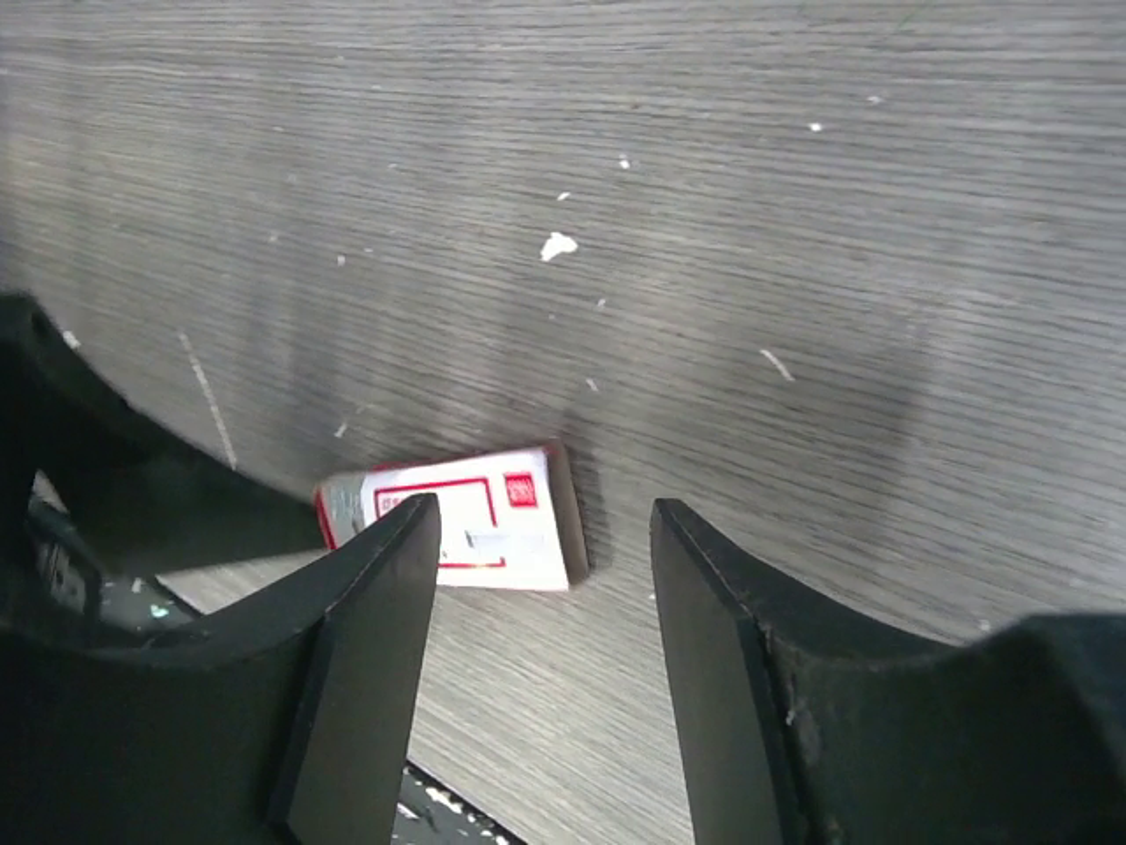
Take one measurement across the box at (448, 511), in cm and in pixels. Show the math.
Real size ≈ 3.8 cm
Opposite edges: (442, 461), (459, 585)
Size in the image = √((459 - 442)² + (585 - 461)²) = 125 px
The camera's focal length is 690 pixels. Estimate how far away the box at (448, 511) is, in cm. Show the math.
Distance = focal length × real size / size in the image = 690 × 3.8 / 125 = 21.0 cm
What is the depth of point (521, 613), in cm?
21.2
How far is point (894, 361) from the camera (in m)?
0.145
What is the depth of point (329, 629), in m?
0.081
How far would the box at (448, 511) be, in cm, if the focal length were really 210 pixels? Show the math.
Distance = focal length × real size / size in the image = 210 × 3.8 / 125 = 6.4 cm
